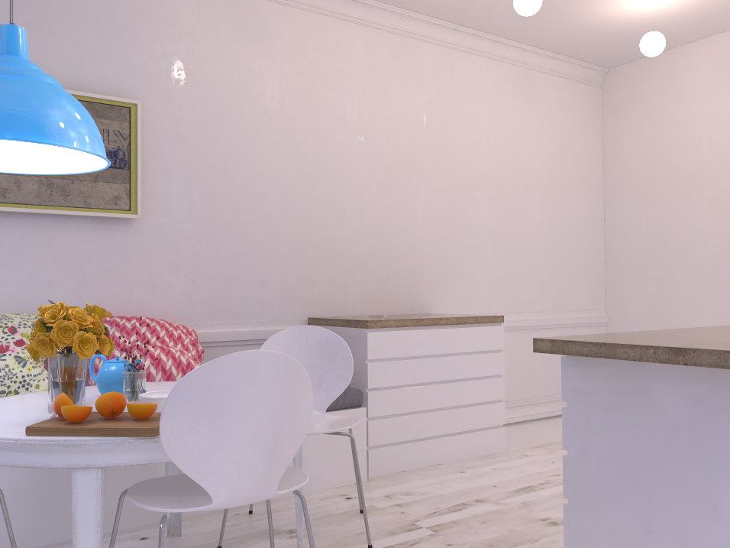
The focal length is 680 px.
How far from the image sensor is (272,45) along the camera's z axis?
13.6 ft

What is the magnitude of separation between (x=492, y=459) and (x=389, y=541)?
1.45 m

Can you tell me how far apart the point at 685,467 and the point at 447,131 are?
3.48 m

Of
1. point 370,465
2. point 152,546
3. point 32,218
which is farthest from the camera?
point 370,465

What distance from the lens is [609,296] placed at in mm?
5876

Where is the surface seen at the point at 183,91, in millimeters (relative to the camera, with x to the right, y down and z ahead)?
(-1021, -1028, 3833)

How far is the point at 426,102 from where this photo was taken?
4829 mm

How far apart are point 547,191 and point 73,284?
3.68 m

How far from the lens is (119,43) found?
3.64m

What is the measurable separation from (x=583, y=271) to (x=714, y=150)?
4.50ft

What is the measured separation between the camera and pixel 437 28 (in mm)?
4875

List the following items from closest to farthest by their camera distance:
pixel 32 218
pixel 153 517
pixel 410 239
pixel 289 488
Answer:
pixel 289 488 → pixel 153 517 → pixel 32 218 → pixel 410 239

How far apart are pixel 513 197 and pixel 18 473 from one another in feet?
12.8

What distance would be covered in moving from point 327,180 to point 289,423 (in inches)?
106

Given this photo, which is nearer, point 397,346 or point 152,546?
point 152,546

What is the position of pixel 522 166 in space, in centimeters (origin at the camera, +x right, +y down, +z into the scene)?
(125, -86, 537)

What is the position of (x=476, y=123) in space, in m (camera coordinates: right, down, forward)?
(0.84, -1.13, 5.10)

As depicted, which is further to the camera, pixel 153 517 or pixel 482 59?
pixel 482 59

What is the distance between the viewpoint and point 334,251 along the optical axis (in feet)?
14.3

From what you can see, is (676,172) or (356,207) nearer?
(356,207)

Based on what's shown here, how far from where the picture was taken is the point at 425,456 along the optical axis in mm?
3845

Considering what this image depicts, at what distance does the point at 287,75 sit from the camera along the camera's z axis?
4208 millimetres

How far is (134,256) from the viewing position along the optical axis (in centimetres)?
365
